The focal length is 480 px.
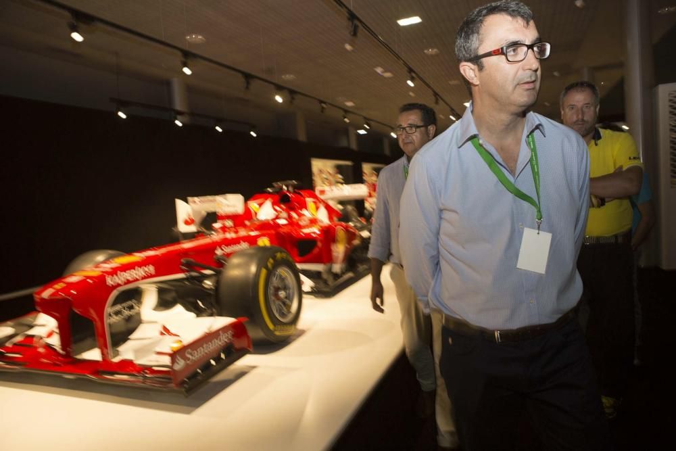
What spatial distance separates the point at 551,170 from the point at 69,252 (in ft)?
20.2

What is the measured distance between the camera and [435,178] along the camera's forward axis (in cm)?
144

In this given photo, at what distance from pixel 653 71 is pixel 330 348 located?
685 centimetres

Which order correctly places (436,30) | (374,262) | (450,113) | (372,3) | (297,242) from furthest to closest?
(450,113) > (436,30) > (372,3) > (297,242) > (374,262)

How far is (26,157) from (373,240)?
4747 mm

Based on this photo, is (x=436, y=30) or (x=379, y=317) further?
(x=436, y=30)

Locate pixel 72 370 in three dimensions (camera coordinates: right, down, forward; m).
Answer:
(-1.28, 0.70, 2.33)

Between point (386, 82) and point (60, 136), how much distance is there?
7034mm

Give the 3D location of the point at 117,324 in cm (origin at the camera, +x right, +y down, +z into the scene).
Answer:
(-136, 61, 298)

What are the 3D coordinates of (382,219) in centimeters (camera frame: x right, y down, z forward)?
(26, -4, 281)

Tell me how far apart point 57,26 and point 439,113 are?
1234 cm

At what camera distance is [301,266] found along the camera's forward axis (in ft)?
14.3

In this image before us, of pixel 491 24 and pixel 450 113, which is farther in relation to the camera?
pixel 450 113

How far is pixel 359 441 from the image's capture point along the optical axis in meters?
2.12

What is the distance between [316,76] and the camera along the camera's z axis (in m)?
9.96

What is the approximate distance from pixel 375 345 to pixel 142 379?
4.30 feet

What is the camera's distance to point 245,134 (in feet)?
34.1

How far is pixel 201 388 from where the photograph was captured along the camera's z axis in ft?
8.00

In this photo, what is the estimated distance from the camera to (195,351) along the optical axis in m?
2.25

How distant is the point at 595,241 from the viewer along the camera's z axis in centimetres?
249

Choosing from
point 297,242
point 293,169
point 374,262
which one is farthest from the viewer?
point 293,169

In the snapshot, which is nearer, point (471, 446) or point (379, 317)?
point (471, 446)

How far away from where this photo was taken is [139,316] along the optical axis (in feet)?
10.3
